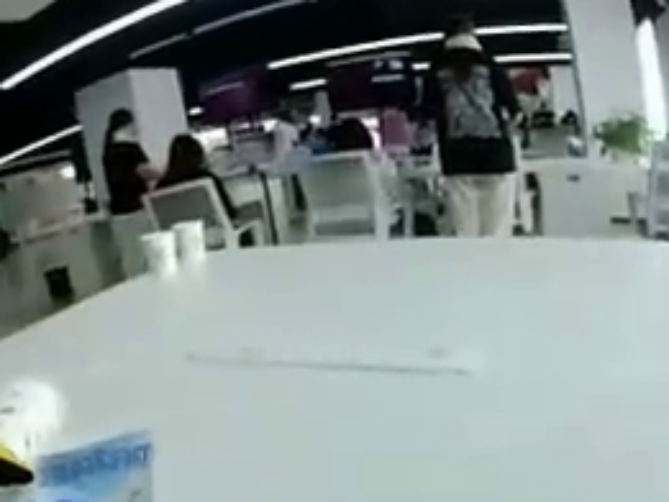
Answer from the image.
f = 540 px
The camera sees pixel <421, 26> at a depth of 17.7 ft.
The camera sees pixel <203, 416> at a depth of 1.4 ft.
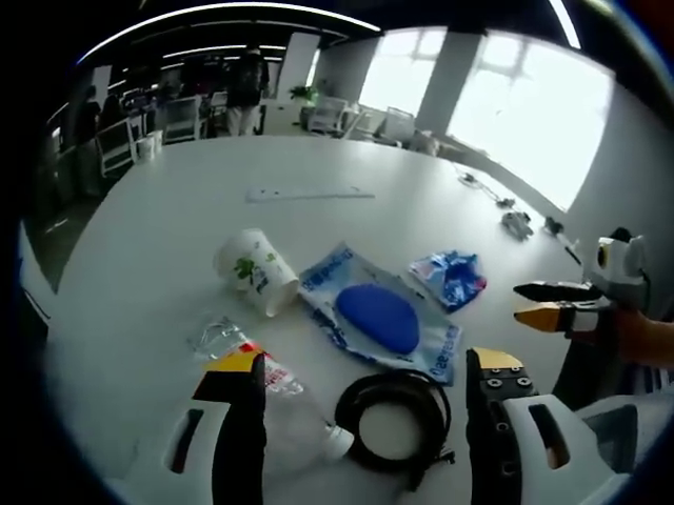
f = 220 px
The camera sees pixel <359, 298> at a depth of 0.9 ft.
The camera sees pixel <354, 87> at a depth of 12.4 ft.
